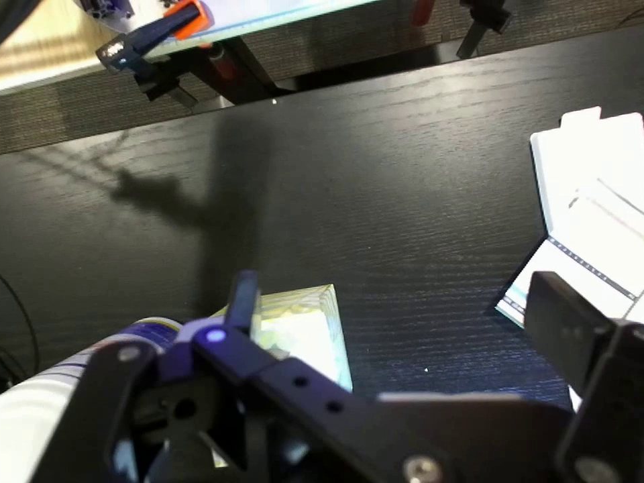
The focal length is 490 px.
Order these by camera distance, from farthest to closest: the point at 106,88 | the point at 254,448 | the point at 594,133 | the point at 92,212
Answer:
the point at 106,88, the point at 92,212, the point at 594,133, the point at 254,448

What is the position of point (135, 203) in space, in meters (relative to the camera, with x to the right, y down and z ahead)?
(-0.201, -0.041, 0.523)

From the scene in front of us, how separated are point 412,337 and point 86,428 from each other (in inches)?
17.93

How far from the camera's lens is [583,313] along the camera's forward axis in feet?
0.435

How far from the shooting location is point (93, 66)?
488 millimetres

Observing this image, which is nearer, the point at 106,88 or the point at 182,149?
the point at 182,149

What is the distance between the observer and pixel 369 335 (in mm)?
517

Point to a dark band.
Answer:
[592, 268]

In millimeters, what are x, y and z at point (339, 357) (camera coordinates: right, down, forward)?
(15, 102, 433)

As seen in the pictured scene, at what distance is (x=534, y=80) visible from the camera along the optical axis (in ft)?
1.593

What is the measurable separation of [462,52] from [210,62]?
0.333m

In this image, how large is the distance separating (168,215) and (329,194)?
173 millimetres

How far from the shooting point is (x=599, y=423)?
0.269ft

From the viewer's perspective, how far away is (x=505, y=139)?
0.492 m

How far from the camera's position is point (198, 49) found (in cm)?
54.2

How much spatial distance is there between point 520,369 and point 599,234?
0.505 feet

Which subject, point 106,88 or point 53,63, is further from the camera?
point 106,88

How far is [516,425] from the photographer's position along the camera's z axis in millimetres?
91
